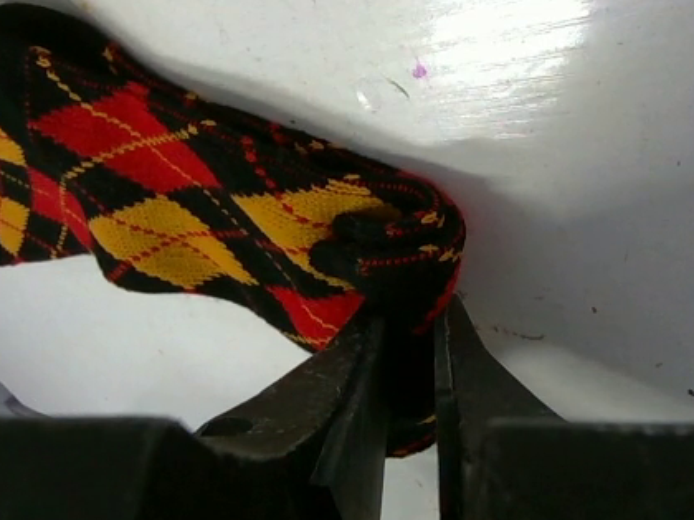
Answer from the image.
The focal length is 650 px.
Compute the distance between the fingertips and the sock seen at (48,147).
A: 22.6 cm
B: 5.3 cm
C: 10.9 cm
D: 46.7 cm
=> C
